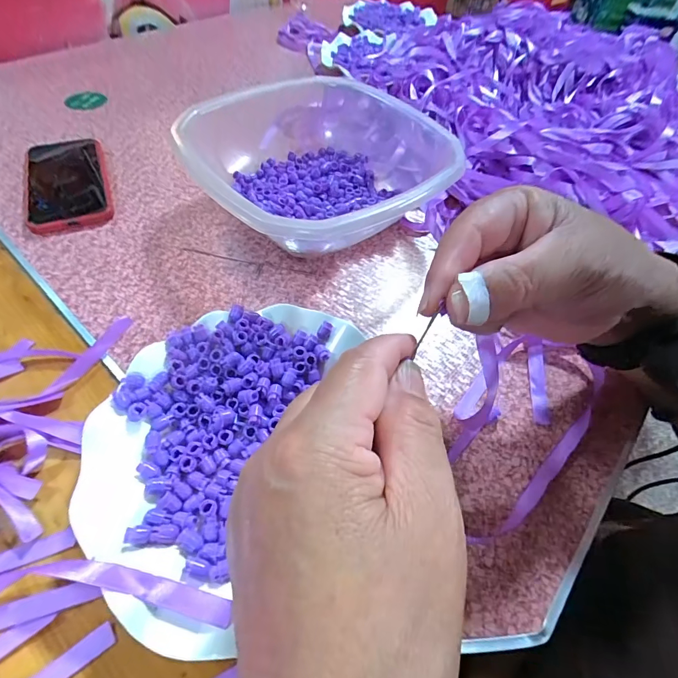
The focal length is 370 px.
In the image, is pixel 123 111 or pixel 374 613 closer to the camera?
pixel 374 613

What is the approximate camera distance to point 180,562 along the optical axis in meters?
0.179

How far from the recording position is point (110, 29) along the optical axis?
61.9 centimetres

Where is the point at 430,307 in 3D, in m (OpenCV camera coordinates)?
(0.037, -0.013, 0.150)

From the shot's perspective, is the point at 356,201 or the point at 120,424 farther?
the point at 356,201

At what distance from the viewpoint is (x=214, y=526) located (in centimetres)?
19.2

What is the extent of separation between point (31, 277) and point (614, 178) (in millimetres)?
548

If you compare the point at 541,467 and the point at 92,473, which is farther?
the point at 541,467

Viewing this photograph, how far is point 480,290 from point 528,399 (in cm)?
15.1

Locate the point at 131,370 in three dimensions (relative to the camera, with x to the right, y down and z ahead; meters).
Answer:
(-0.126, 0.019, 0.226)

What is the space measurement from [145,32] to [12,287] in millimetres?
631

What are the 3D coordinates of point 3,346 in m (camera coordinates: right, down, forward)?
(-0.234, 0.005, 0.260)

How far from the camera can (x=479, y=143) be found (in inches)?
15.38

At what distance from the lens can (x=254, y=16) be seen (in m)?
0.791

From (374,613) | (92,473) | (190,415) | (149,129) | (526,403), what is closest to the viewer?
(374,613)

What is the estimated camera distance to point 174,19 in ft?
2.238

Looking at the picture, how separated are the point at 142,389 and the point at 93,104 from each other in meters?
0.457

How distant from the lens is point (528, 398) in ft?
0.859

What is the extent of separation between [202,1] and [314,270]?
0.857 meters

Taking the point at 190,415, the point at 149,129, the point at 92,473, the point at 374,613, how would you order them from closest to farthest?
1. the point at 374,613
2. the point at 92,473
3. the point at 190,415
4. the point at 149,129

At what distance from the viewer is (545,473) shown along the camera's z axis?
0.231 m

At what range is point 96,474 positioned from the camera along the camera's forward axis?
7.71 inches

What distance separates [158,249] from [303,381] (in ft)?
0.620
